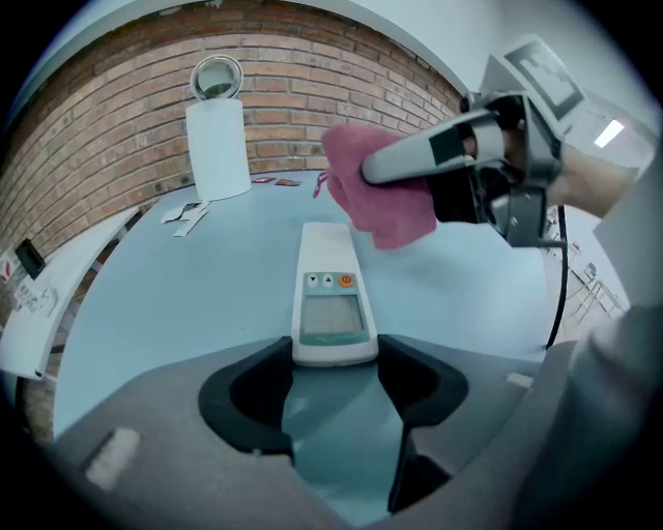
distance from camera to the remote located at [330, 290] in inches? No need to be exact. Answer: 5 in
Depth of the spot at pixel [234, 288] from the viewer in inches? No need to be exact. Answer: 5 in
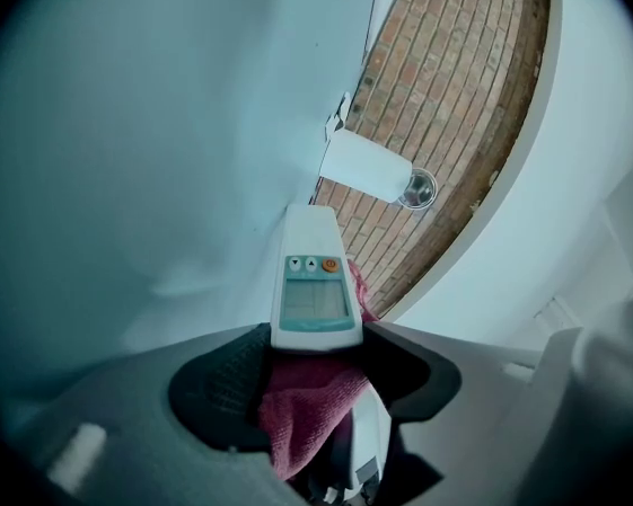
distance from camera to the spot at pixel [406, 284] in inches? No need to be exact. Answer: 35 in
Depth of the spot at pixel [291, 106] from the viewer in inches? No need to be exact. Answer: 3 in
